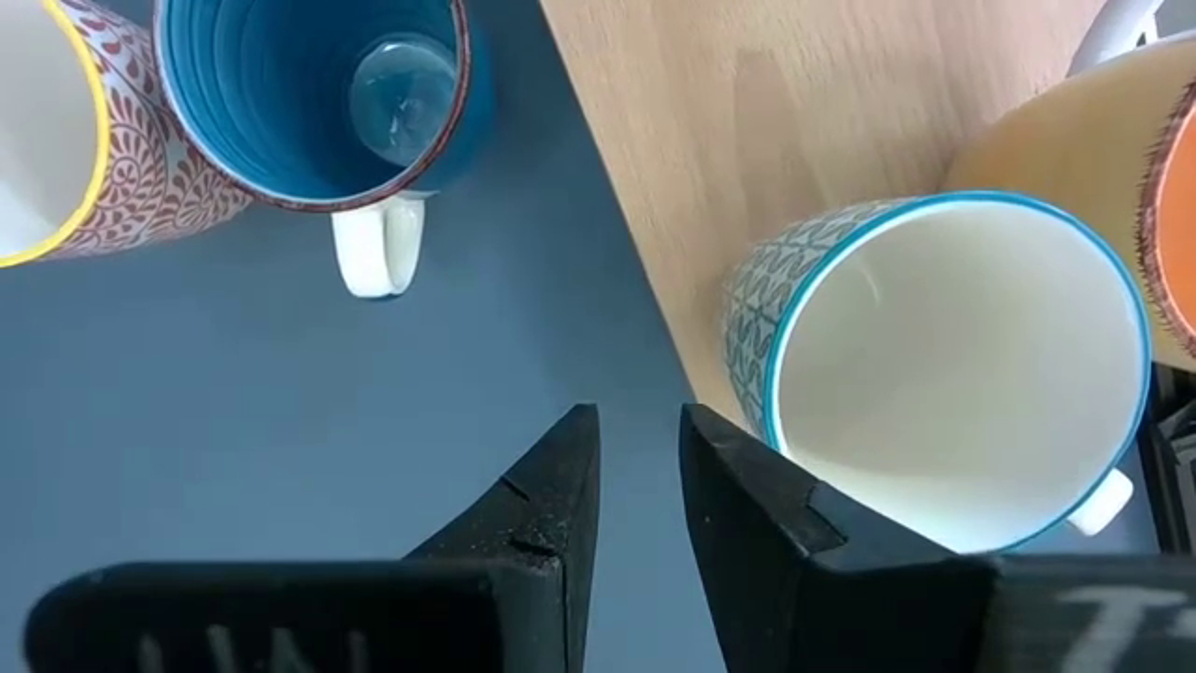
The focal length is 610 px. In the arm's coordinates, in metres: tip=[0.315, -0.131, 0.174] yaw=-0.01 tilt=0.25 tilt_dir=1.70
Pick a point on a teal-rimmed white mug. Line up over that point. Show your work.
Teal-rimmed white mug: at (953, 374)
Spot straight below the gripper: (635, 333)
Offset right in the image ≈ 0.096 m
Offset up in the image ≈ -0.001 m
Image right, in the arm's axes = (cos(yaw), sin(yaw)) = (cos(-0.01), sin(-0.01)) = (1.000, -0.010)
Image up, in the arm's axes = (-sin(yaw), cos(yaw)) = (0.010, 1.000)
Move = offset right * image right + offset up * image up = 0.096 * (1.000, -0.010) + (-0.001) * (0.010, 1.000) = (0.096, -0.002) m
Goal = tip + move = (0.315, -0.131) + (0.096, -0.002) = (0.411, -0.133) m
Length of the move = sqrt(0.096^2 + (-0.002)^2) = 0.096 m
Already lined up (within 0.02 m)? 0.096 >= 0.02, so no
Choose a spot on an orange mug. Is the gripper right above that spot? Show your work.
Orange mug: at (1157, 206)
Spot straight below the gripper: (635, 333)
Offset right in the image ≈ 0.109 m
Offset up in the image ≈ 0.045 m
Image right, in the arm's axes = (cos(yaw), sin(yaw)) = (cos(-0.01), sin(-0.01)) = (1.000, -0.010)
Image up, in the arm's axes = (-sin(yaw), cos(yaw)) = (0.010, 1.000)
Move = offset right * image right + offset up * image up = 0.109 * (1.000, -0.010) + 0.045 * (0.010, 1.000) = (0.109, 0.044) m
Goal = tip + move = (0.315, -0.131) + (0.109, 0.044) = (0.424, -0.087) m
Length of the move = sqrt(0.109^2 + 0.044^2) = 0.118 m
Lined up (within 0.02 m)? 0.118 >= 0.02, so no
